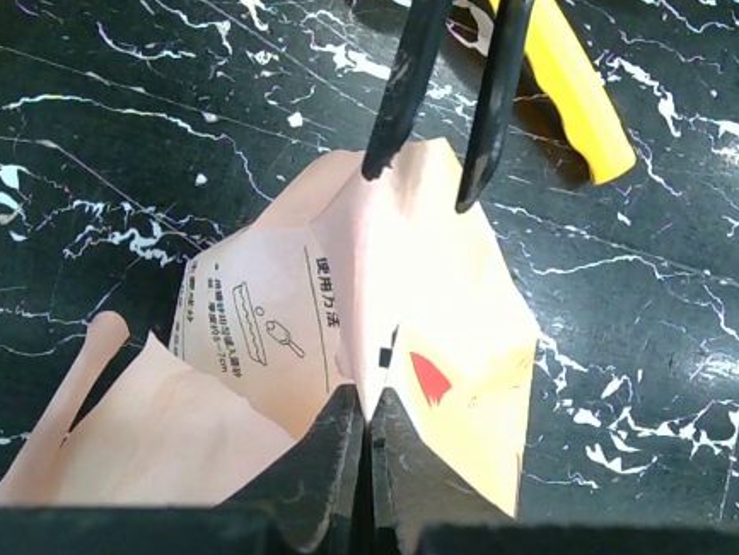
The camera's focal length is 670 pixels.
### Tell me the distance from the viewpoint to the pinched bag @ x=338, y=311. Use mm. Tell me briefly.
The range from the camera to the pinched bag @ x=338, y=311 is 159 millimeters.

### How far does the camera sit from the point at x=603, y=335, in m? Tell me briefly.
Relative to the camera, the point at x=603, y=335 sits at a depth of 0.323 meters.

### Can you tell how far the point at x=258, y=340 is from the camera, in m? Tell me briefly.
The estimated depth of the point at x=258, y=340 from the camera is 0.177 meters.

